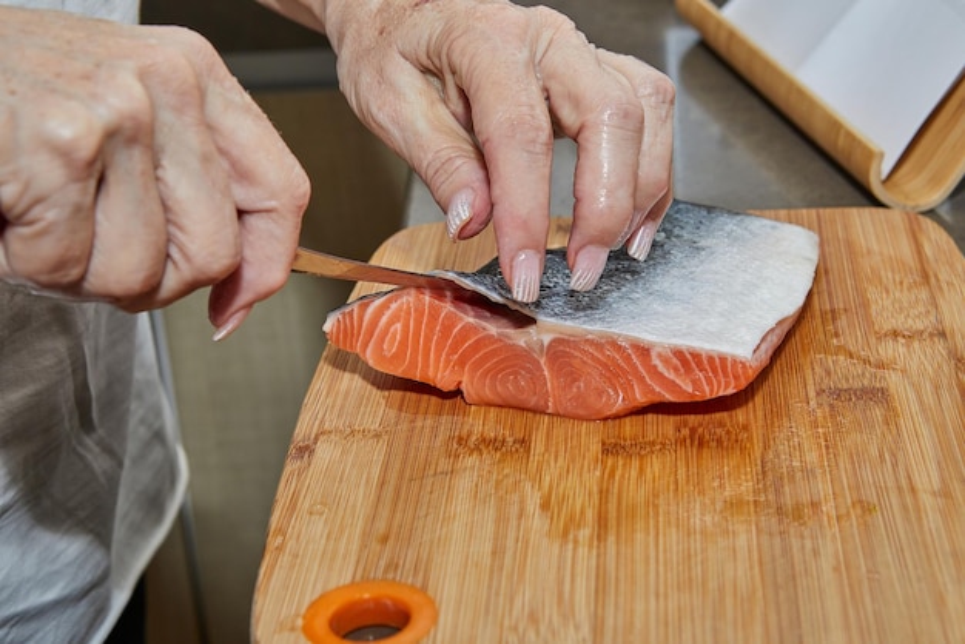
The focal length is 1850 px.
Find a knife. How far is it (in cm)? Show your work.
Pixel: (363, 271)
Opposite edges: (295, 259), (460, 287)
Size in pixels = √((460 − 295)² + (287 − 259)²) = 167 px
Physical size ≈ 5.7 cm
Distance from the camera = focal length × physical size ÷ size in pixels = 1850 × 5.7 ÷ 167 = 63.1 cm
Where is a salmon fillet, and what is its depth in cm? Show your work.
Pixel: (603, 327)
Opposite edges: (330, 341), (806, 290)
Size in pixels = √((806 − 330)² + (341 − 290)²) = 479 px
Physical size ≈ 17.5 cm
Distance from the camera = focal length × physical size ÷ size in pixels = 1850 × 17.5 ÷ 479 = 67.6 cm
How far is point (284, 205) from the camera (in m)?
0.562
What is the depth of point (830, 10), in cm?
87.0
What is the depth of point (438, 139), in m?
0.664
